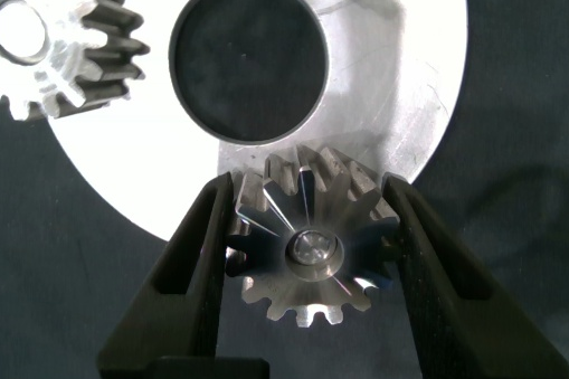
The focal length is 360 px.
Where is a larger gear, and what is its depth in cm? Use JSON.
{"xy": [315, 226], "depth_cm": 9.8}
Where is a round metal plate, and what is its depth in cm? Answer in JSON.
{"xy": [147, 158], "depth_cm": 12.8}
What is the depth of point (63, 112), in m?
0.098
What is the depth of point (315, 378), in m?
0.173
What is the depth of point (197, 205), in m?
0.103
